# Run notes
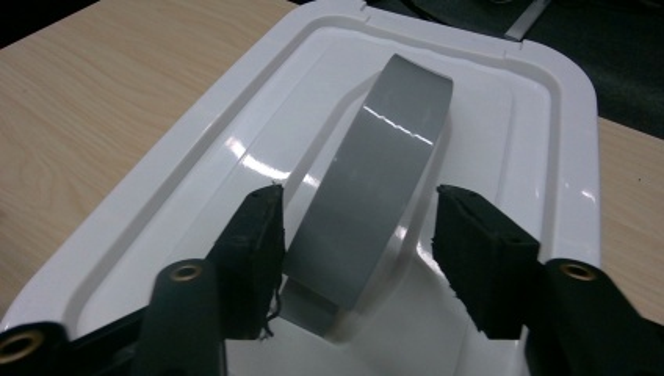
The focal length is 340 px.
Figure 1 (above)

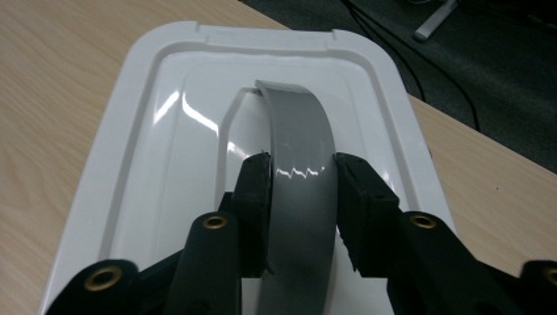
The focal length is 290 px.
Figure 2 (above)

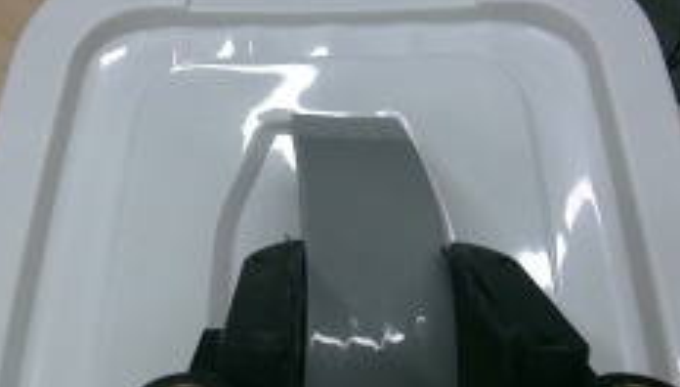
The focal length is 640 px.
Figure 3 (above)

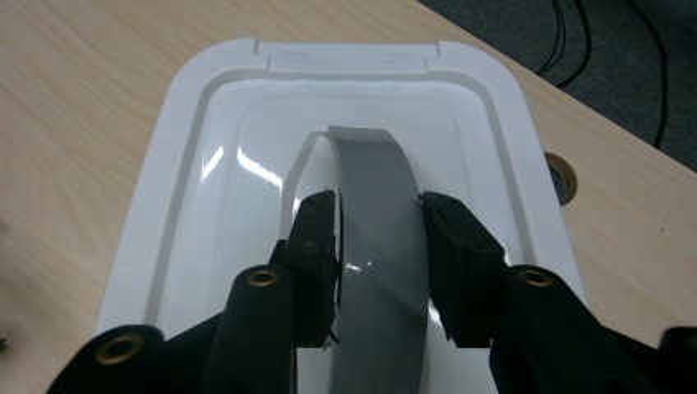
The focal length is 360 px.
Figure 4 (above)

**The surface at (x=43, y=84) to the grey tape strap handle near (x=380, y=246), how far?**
38.2 cm.

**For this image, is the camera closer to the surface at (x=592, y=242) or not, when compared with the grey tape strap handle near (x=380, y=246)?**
No.

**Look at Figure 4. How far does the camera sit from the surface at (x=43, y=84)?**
32.1 cm.

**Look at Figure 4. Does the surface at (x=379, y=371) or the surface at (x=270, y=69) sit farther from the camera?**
The surface at (x=270, y=69).

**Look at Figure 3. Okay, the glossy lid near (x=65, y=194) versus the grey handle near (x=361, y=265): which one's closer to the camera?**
The grey handle.

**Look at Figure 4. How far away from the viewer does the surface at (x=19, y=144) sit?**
30.6 cm.

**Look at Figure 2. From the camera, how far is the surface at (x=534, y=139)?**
118.6 cm.

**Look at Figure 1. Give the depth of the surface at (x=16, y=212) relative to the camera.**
27.8 cm.

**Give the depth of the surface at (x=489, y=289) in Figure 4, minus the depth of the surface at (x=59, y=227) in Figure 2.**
-16.8 cm.

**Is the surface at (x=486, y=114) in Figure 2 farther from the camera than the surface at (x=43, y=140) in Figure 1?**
Yes.

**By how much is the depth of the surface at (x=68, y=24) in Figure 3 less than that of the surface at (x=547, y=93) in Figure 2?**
114.3 cm.

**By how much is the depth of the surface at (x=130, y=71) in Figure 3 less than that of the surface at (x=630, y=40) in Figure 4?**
90.4 cm.

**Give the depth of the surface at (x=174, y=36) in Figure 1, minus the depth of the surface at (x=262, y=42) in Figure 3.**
21.3 cm.

